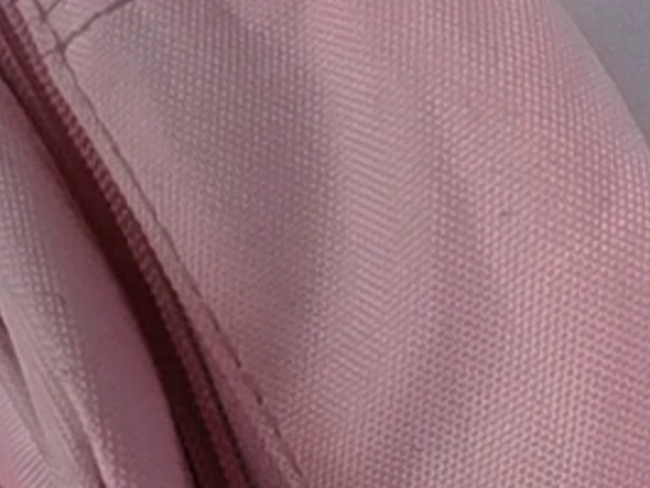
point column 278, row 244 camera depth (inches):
3.9
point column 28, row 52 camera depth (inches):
3.9
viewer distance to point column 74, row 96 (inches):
3.8
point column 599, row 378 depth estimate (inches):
3.7
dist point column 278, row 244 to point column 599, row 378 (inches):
1.6
